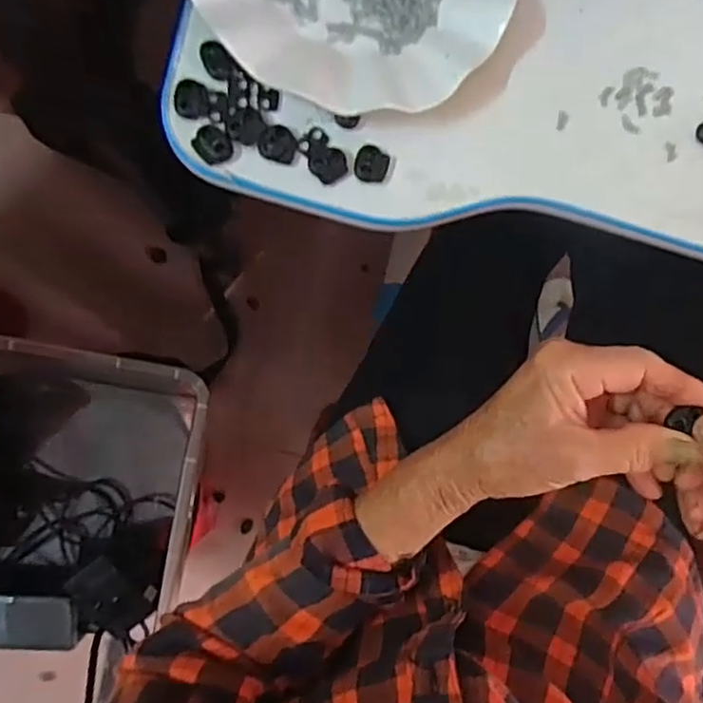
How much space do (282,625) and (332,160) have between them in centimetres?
26.5

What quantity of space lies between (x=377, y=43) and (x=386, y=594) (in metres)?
0.317

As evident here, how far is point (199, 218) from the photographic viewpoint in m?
0.851

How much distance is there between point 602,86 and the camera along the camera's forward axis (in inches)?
15.62

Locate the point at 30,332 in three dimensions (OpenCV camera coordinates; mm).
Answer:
(-505, -22, 1165)

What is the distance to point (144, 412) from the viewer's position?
74.7 centimetres

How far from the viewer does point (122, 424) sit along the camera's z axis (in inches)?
28.74

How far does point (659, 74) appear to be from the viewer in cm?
39.7

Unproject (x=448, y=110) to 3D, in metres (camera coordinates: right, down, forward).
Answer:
(0.061, -0.140, 0.394)

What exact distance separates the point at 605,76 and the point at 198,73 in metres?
0.240

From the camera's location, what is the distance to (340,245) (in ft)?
3.643

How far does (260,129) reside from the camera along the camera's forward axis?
394 mm

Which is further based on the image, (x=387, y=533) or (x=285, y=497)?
(x=285, y=497)

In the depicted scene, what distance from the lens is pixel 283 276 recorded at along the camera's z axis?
1089mm

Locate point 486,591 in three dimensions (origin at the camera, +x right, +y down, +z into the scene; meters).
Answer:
(0.087, 0.155, 0.395)

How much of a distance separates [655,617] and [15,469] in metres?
0.587

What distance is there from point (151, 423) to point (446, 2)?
0.530 m

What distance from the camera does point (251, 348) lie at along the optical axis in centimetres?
108.3

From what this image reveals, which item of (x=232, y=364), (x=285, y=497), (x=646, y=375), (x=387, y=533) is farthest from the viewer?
(x=232, y=364)

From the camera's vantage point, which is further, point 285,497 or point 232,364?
point 232,364

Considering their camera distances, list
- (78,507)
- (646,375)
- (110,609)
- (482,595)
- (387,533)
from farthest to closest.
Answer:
(78,507) → (110,609) → (482,595) → (387,533) → (646,375)

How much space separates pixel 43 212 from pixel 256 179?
79.7cm

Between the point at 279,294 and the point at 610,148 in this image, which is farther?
the point at 279,294
